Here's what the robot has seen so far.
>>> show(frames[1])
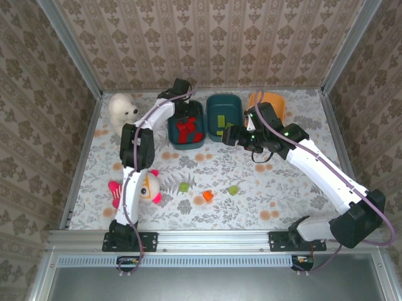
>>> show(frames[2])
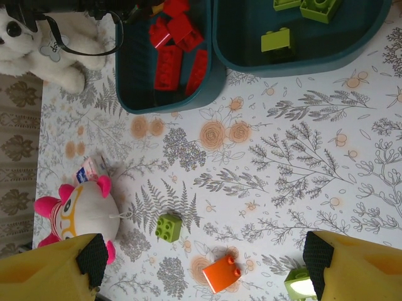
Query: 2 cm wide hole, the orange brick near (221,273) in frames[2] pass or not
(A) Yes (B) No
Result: B
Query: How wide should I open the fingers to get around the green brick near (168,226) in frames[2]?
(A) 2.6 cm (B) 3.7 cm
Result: B
